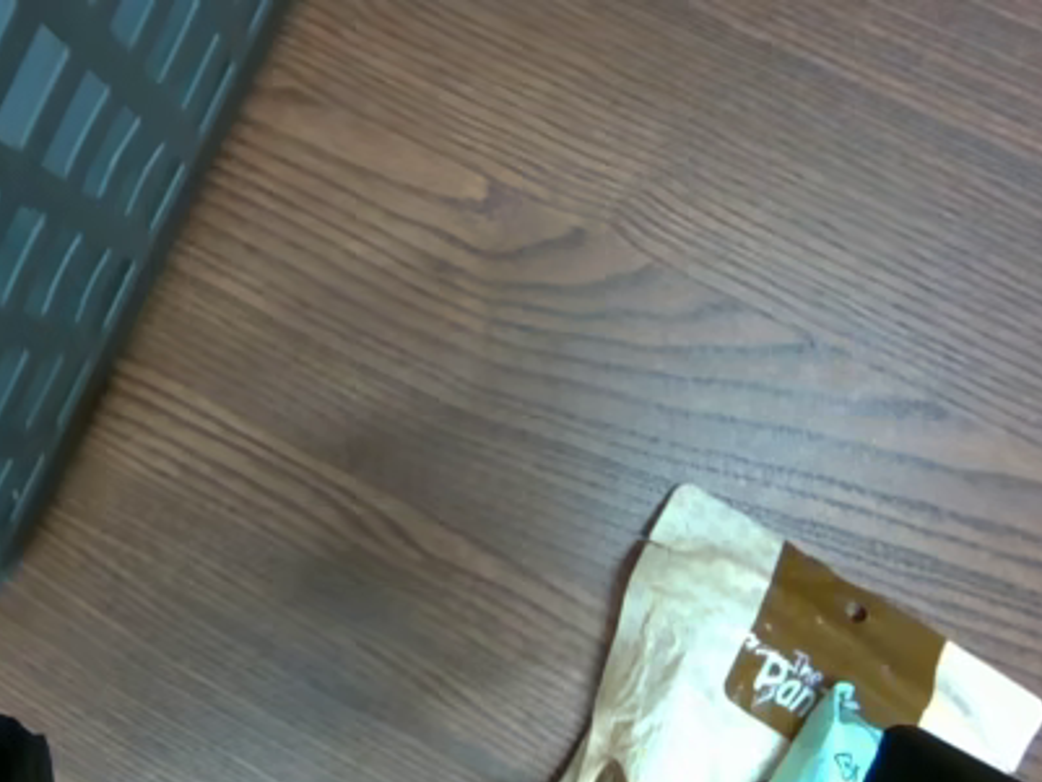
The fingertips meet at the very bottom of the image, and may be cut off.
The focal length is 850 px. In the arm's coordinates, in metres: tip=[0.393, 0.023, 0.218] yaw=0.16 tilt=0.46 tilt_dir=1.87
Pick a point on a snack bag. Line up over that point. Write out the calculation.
Snack bag: at (747, 627)
Where the gripper would land: (480, 560)
Offset right in the picture ≈ 0.092 m
Offset up in the picture ≈ -0.019 m
Picture right, in the arm's axes = (cos(yaw), sin(yaw)) = (cos(0.16), sin(0.16)) = (0.987, 0.159)
Picture up, in the arm's axes = (-sin(yaw), cos(yaw)) = (-0.159, 0.987)
Move = offset right × picture right + offset up × picture up = 0.092 × (0.987, 0.159) + (-0.019) × (-0.159, 0.987) = (0.094, -0.004) m
Goal = tip + move = (0.393, 0.023) + (0.094, -0.004) = (0.487, 0.019) m
Length of the move = √(0.094² + (-0.004)²) = 0.094 m
Lined up to begin with (within 0.02 m)? 0.094 ≥ 0.02, so no
